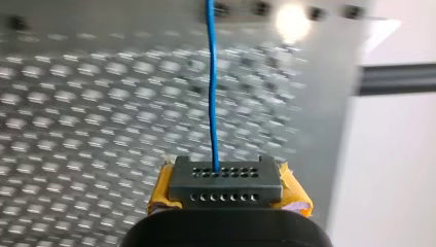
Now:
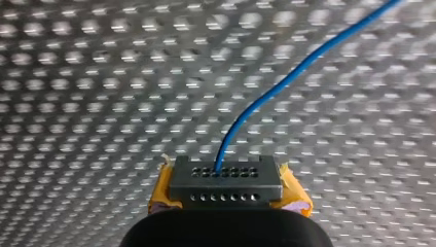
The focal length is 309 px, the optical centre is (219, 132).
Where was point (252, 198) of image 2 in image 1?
moved
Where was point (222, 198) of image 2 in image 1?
moved
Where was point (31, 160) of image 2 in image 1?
out of view
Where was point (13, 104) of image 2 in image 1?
out of view
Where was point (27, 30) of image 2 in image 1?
out of view
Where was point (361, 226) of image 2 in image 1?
out of view
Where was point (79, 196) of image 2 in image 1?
out of view
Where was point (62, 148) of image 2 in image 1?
out of view
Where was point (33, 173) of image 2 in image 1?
out of view
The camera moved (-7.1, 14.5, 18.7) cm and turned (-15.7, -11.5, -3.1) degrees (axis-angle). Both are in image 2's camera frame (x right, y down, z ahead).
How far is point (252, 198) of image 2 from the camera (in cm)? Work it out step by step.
Same point in image 1: it moved, so can't triangulate
Estimated depth ≈ 11.1 cm
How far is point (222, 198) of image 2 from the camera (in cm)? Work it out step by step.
Same point in image 1: it moved, so can't triangulate
Estimated depth ≈ 11.1 cm
